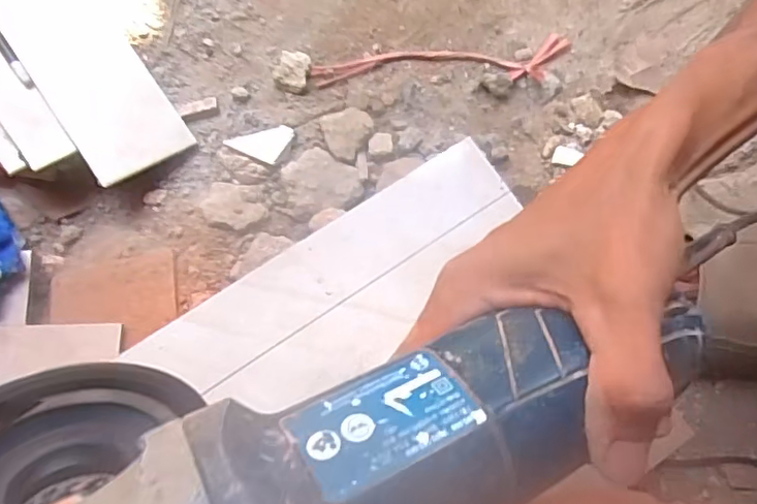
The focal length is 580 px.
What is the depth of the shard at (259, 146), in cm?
57.1
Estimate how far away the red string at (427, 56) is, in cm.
58.4
